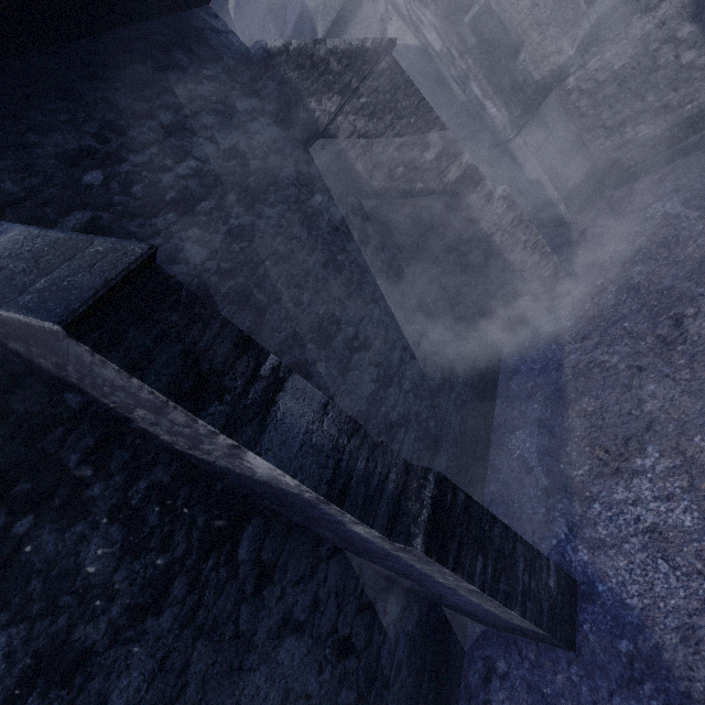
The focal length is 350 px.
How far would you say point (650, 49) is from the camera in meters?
5.79

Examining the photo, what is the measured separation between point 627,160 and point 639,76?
1392 millimetres

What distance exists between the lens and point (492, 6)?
6.18m

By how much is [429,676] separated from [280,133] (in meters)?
6.63

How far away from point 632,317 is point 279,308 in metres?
4.93

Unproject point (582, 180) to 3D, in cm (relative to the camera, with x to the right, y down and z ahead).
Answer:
(476, -357, 730)

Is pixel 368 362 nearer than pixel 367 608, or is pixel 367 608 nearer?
pixel 367 608

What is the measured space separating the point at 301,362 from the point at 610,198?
290 inches

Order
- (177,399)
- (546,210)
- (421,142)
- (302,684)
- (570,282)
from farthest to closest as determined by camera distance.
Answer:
1. (546,210)
2. (570,282)
3. (421,142)
4. (302,684)
5. (177,399)

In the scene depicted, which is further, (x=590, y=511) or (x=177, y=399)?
(x=590, y=511)

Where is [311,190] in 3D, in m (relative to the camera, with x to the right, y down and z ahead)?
(-0.56, -2.22, 4.82)

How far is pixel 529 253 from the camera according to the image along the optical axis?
234 inches

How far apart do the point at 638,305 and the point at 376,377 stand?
157 inches

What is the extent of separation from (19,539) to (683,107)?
10348 mm

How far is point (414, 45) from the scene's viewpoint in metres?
8.53

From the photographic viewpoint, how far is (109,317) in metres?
1.88

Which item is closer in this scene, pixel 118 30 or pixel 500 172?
pixel 118 30

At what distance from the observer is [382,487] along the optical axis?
8.61 feet

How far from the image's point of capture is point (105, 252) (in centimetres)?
204

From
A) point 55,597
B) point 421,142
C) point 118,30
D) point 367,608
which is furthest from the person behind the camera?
point 421,142

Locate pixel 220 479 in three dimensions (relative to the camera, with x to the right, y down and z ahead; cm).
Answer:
(-111, 107, 297)

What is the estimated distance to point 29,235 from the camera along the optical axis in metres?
2.27

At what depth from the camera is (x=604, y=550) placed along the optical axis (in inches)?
141
